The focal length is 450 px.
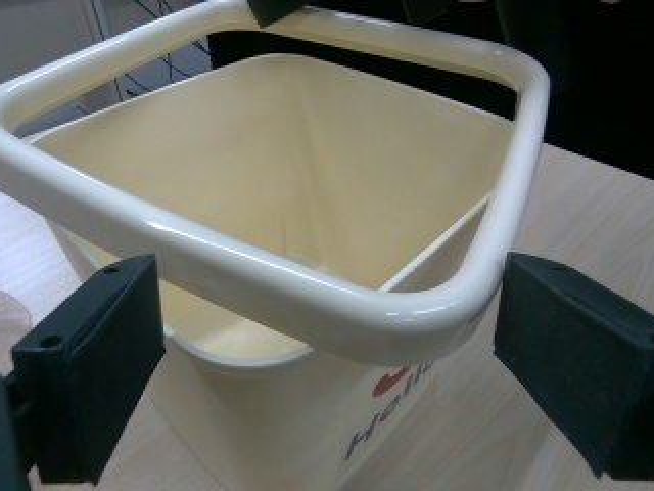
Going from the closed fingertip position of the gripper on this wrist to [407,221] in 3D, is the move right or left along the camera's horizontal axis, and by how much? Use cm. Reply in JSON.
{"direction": "right", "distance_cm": 4.2}

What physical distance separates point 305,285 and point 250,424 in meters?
0.049

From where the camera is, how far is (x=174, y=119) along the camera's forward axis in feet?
0.694

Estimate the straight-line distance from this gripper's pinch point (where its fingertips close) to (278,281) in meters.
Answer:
0.022

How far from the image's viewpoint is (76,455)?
6.3 centimetres

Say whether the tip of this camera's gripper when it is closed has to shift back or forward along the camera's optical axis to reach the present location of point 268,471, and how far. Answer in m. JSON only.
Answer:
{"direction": "forward", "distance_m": 0.040}

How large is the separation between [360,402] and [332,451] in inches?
0.96

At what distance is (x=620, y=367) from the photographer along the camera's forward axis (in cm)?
6.7

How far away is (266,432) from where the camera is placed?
123 millimetres

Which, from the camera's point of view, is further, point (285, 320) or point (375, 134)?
point (375, 134)

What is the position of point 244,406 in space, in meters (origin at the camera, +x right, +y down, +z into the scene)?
(-0.020, 0.039, 0.107)

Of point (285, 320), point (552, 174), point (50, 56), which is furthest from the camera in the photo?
point (50, 56)

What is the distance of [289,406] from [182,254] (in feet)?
0.151

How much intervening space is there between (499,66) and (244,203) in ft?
0.495

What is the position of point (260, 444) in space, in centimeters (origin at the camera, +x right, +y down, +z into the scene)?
(-2.0, 6.0, 13.1)

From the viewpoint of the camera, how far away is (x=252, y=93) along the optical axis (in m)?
0.239

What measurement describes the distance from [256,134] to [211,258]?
167 millimetres

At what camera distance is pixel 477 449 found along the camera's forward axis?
0.757ft

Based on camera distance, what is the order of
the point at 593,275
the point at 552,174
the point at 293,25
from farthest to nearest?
the point at 552,174, the point at 593,275, the point at 293,25

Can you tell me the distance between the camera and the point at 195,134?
0.224 m

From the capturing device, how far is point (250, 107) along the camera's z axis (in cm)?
24.2

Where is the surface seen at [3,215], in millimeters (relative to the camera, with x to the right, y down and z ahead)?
(-281, -26, 362)

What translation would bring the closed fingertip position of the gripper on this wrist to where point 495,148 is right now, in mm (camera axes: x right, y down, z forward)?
(71, -50, 83)

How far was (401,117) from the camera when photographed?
8.75 inches

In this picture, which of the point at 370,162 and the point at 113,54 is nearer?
the point at 113,54

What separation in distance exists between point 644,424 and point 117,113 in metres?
0.203
